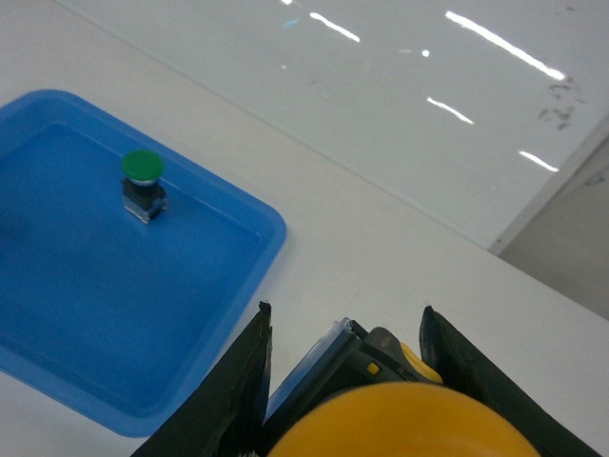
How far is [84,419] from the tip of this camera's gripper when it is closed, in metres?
0.297

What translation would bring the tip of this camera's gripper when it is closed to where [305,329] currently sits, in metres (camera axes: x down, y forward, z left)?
(0.077, 0.303, 0.013)

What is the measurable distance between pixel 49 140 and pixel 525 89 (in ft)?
1.902

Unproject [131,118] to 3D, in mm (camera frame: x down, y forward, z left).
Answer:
(-151, 483, 228)

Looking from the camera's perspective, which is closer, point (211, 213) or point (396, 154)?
point (211, 213)

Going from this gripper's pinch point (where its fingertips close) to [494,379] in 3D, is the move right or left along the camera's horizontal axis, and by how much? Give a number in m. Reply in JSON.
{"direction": "right", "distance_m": 0.027}

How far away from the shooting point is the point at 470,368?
0.250ft

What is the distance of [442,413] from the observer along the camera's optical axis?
2.83 inches

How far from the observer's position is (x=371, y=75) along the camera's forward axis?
0.516 meters

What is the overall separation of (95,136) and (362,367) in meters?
0.462

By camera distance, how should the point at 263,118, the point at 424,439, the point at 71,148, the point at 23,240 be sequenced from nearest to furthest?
the point at 424,439 → the point at 23,240 → the point at 71,148 → the point at 263,118

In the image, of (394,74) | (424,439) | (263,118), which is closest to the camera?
(424,439)

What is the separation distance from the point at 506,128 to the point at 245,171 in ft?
1.166

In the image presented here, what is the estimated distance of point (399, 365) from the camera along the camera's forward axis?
0.086 meters

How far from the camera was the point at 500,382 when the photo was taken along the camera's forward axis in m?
0.073

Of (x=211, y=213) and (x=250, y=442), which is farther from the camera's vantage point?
(x=211, y=213)

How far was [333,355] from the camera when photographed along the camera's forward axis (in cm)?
8.7

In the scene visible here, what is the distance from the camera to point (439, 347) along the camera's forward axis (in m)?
0.084

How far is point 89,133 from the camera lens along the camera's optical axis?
43.8 centimetres

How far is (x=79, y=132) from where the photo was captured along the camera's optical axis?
1.445 feet

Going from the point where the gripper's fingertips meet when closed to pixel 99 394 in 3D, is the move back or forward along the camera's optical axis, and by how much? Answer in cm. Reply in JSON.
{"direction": "forward", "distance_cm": 19.9}

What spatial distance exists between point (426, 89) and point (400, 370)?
500 millimetres

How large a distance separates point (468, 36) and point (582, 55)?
0.450ft

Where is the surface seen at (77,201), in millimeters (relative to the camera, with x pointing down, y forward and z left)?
(-37, 395, 243)

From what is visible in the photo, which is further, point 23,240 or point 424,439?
point 23,240

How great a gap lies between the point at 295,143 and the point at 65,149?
0.956 ft

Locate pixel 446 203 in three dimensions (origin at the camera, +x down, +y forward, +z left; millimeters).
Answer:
(-51, 572, -207)
